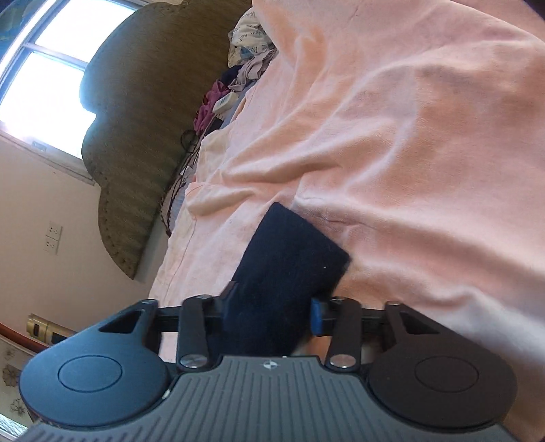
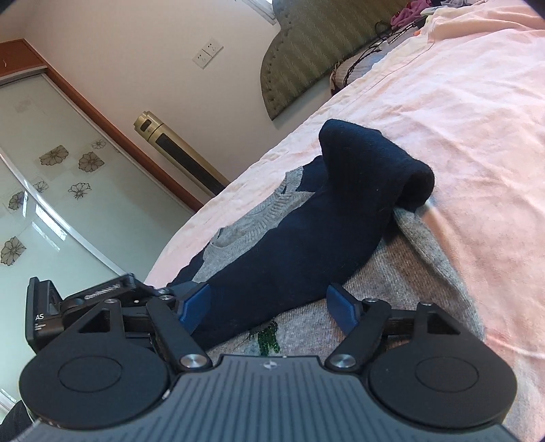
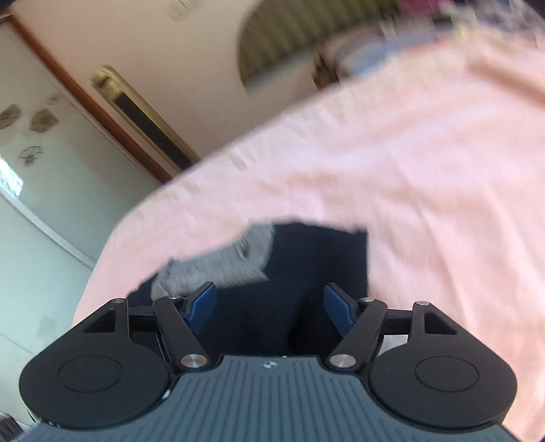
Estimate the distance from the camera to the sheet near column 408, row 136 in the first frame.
Depth: 10 cm.
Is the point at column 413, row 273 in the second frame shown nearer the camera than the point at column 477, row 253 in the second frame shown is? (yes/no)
no
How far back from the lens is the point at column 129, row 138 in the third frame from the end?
Its depth is about 106 cm.
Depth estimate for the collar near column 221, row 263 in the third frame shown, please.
Estimated at 28 cm.
